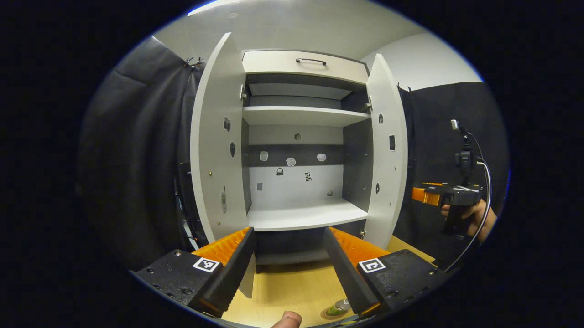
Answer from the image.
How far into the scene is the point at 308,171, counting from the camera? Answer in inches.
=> About 29 inches
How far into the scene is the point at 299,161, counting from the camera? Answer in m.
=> About 0.73 metres
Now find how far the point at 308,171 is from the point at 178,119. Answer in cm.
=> About 81 centimetres
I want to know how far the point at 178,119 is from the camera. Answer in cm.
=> About 60 centimetres
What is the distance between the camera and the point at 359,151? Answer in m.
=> About 0.59 metres
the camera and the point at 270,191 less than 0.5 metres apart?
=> No
